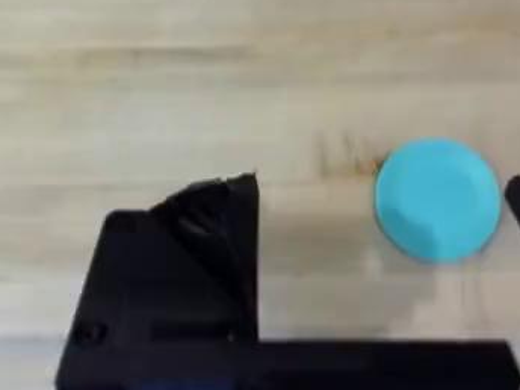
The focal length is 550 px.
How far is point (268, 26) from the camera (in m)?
0.557
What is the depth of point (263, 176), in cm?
52.6
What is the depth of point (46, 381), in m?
0.493
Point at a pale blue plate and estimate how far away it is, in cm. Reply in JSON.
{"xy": [436, 189], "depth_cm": 51.5}
